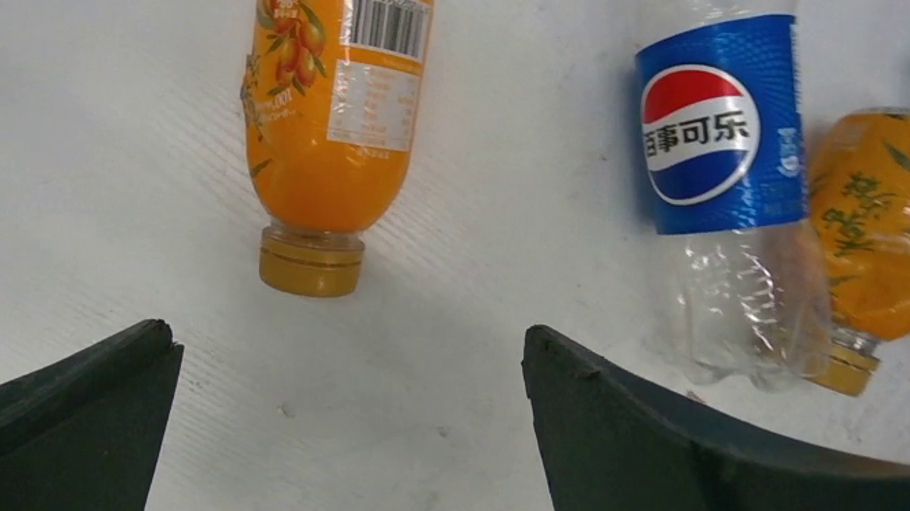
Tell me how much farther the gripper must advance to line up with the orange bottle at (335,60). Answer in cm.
9 centimeters
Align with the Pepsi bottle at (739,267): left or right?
right
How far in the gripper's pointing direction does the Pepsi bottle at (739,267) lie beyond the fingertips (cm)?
7 centimeters
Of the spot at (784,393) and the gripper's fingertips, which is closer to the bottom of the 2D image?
the spot at (784,393)
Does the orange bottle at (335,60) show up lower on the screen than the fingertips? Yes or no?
no
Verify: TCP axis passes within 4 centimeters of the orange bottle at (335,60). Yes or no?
yes
